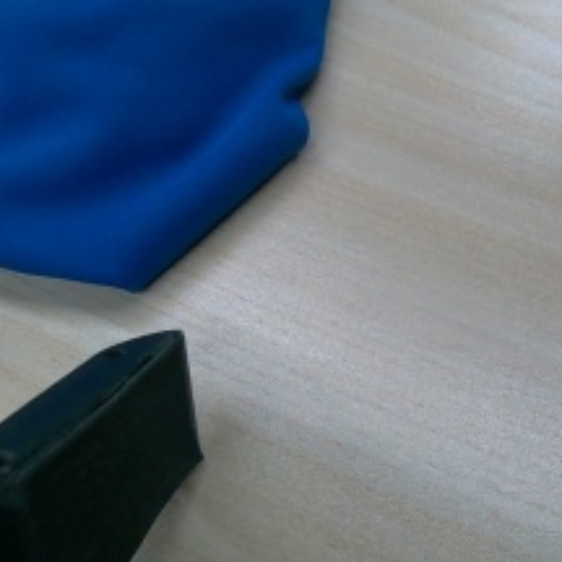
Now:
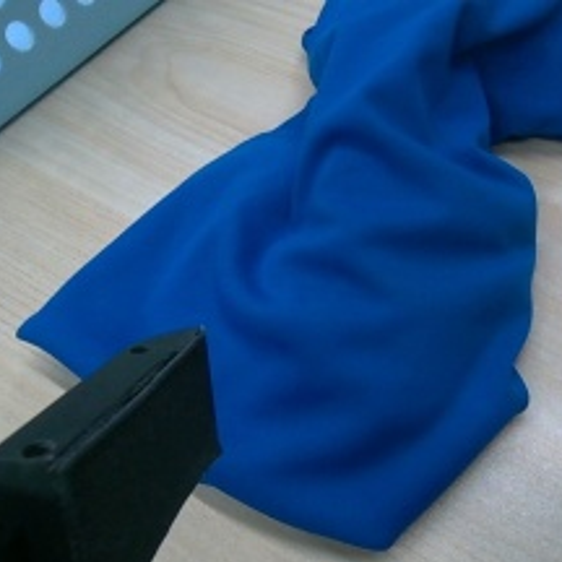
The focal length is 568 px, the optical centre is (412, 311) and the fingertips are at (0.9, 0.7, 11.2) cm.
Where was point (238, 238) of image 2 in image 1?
out of view
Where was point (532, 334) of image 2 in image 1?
[323, 77]
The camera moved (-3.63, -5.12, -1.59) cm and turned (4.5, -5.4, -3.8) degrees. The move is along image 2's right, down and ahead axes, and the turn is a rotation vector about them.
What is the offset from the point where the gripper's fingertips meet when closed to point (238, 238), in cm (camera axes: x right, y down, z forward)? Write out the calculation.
Match in image 1: out of view, so can't triangulate
Depth by eye ~ 14.7 cm
Right of the camera = (x - centre x) * depth / focal length = (238 - 412) * 14.7 / 568 = -4.5 cm
Down from the camera = (y - centre y) * depth / focal length = (238 - 311) * 14.7 / 568 = -1.9 cm
Offset = (right, down, depth) - fingertips = (-4.5, -1.9, 14.7) - (0.9, 0.7, 11.2) = (-5.4, -2.6, 3.5) cm
Would closing now pinch that exact spot? no
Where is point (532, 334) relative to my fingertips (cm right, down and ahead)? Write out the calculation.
Match in image 1: (323, 77)
Lens distortion: small
With the camera's turn undone = (323, 77) rotated by (-4.5, 5.4, 3.8) degrees = (393, 126)
Shift in y = 126 - 334 = -208 px
Pixels from centre = 126 - 311 = -185 px
Depth = (focal length * move down - pixels from centre * move ahead) / shift = (568 * (-5.12) - (-185) * (-1.59)) / (-208) = (-2908.16 - 294.15) / (-208) = -3202.31 / (-208) = 15.4 cm
Right of the camera = (x - centre x) * depth / focal length = (532 - 412) * 15.4 / 568 = 3.3 cm
Down from the camera = (y - centre y) * depth / focal length = (334 - 311) * 15.4 / 568 = 0.6 cm
Offset = (right, down, depth) - fingertips = (3.3, 0.6, 15.4) - (0.9, 0.7, 11.2) = (2.4, -0.1, 4.2) cm
Would closing now pinch that exact spot? no
